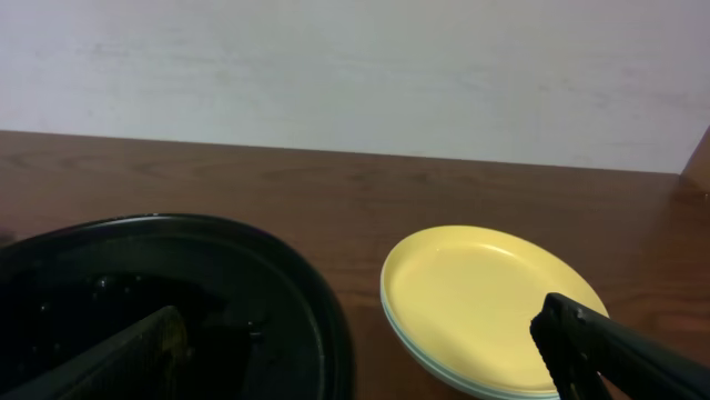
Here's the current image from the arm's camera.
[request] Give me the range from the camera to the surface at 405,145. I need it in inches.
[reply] 24 in
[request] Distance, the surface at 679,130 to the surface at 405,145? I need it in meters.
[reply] 0.45 m
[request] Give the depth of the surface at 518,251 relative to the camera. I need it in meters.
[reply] 0.37 m
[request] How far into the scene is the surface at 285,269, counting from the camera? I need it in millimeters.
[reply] 344 mm
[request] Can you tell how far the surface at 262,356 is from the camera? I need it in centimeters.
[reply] 27 cm
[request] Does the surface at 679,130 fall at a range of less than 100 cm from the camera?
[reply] yes
